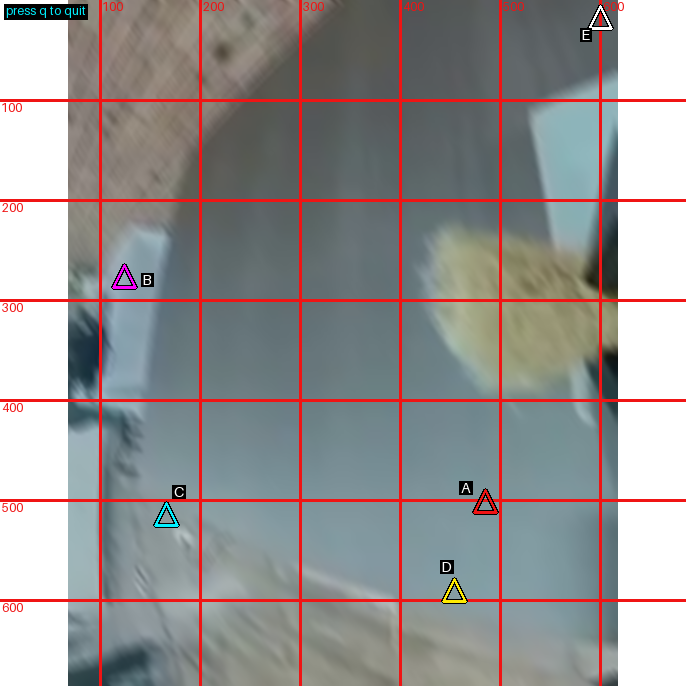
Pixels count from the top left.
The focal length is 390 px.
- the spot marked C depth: 258.6 centimeters
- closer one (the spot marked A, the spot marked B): the spot marked A
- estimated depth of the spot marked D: 24.7 centimeters
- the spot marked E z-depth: 21.5 centimeters
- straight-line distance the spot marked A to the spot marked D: 7.1 centimeters
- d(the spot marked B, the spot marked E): 139.3 centimeters
